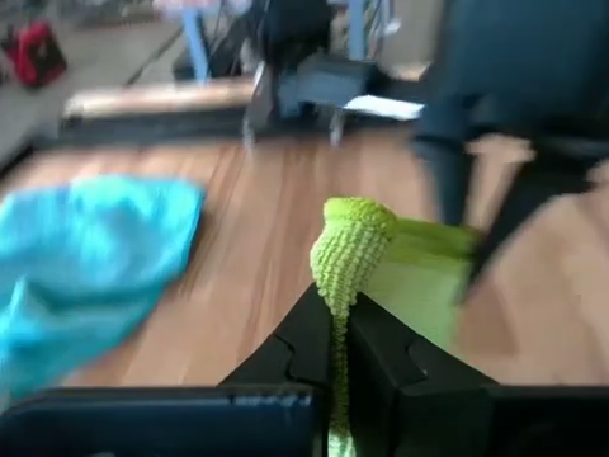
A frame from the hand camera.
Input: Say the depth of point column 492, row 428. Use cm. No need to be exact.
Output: 4
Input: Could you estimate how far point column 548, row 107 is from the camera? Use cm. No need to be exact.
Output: 16
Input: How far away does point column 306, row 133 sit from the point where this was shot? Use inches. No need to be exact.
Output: 20
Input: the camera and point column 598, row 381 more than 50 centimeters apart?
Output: no
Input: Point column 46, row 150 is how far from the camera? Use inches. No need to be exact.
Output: 22
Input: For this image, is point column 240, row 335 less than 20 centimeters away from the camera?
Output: no
